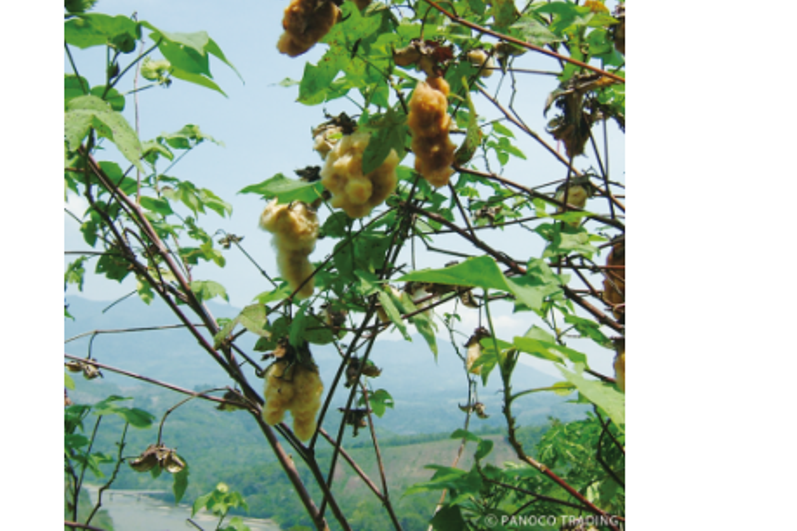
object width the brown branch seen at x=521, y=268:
7mm
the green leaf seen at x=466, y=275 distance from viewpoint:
404mm
